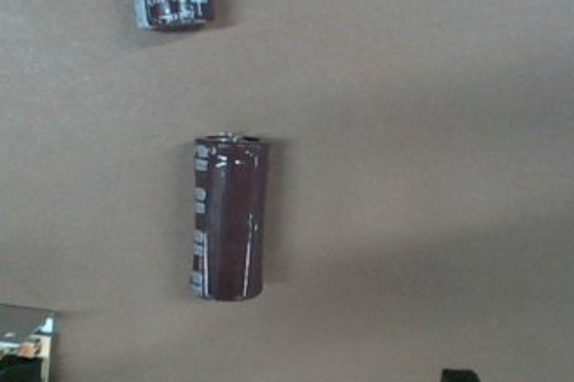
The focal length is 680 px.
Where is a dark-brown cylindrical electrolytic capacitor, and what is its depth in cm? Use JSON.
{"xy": [232, 164], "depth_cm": 25.4}
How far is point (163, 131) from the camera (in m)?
0.281
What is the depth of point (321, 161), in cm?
28.3
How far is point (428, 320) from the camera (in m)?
0.290
